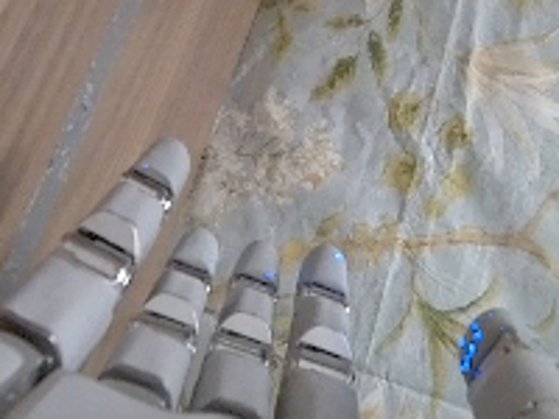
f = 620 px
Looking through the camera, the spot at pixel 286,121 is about 52.8 centimetres away.
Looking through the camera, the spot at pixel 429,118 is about 52.1 centimetres away.
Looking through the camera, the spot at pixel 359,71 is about 53.7 centimetres away.
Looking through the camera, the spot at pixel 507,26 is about 54.0 centimetres away.
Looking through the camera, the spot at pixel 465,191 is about 50.4 centimetres away.
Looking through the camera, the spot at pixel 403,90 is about 52.9 centimetres away.
